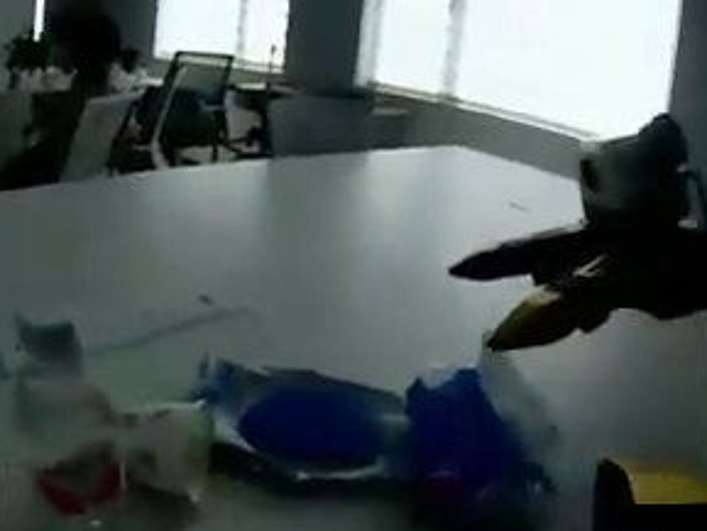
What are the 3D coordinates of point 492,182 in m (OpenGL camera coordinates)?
(0.339, 0.197, -1.216)

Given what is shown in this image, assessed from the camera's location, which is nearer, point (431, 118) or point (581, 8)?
point (581, 8)

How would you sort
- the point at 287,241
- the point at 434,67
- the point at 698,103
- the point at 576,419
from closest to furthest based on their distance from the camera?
the point at 576,419, the point at 287,241, the point at 698,103, the point at 434,67

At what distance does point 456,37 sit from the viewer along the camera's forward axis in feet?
7.530

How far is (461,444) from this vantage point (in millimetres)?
374

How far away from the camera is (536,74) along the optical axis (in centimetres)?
207.6

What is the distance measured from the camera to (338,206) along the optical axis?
936mm

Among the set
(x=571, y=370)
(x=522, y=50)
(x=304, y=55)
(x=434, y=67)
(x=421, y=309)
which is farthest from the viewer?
(x=304, y=55)

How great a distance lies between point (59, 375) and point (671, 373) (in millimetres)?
610

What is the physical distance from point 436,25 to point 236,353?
2.313 meters

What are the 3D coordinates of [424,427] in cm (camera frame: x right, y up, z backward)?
(5.8, -13.2, -40.7)

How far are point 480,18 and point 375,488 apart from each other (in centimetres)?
231.2

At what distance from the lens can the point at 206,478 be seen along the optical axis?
35.1cm

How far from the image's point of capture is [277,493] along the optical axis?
351mm

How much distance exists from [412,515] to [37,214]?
2.454 ft

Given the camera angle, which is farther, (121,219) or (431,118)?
(431,118)

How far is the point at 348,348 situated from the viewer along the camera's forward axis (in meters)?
0.524

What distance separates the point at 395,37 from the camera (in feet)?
8.377

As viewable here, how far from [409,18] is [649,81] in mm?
1274

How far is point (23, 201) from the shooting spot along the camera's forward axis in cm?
79.2

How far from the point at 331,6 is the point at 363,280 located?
249.3 centimetres

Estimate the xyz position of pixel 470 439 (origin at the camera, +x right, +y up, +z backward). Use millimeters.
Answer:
(89, -132, -371)
